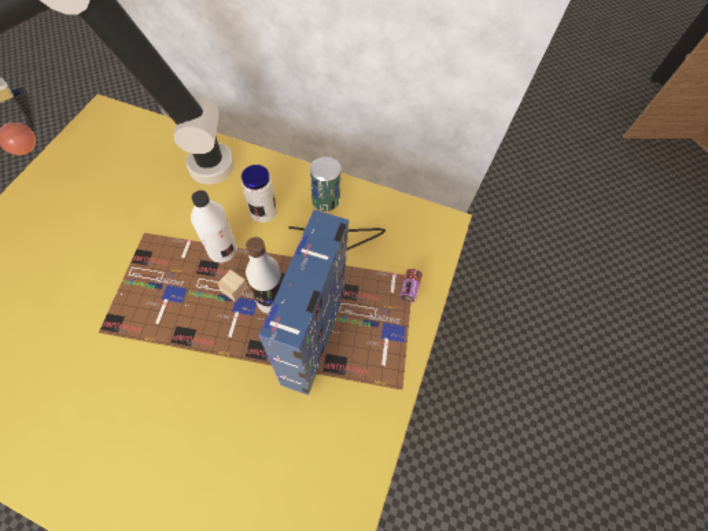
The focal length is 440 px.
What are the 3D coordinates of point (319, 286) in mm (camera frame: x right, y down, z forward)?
(-50, 28, 597)

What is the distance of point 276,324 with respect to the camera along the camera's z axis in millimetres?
569

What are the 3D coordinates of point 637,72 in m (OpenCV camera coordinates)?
(1.360, -0.938, 2.182)

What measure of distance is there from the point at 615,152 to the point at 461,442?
4.590 ft

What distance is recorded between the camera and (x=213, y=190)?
1022 mm

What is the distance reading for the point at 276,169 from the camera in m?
1.059

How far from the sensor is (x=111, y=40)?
0.698 metres

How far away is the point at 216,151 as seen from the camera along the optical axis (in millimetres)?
981

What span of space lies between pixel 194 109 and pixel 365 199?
426 mm

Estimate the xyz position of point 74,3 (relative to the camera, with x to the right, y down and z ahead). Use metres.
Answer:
(-0.431, -0.403, 0.625)

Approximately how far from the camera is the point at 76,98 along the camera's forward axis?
1945 mm

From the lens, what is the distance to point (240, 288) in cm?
88.1

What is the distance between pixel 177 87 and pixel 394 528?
1.246 meters

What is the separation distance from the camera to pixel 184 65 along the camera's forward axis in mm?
1219

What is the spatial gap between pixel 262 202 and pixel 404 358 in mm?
428

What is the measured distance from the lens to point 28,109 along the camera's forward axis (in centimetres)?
87.9
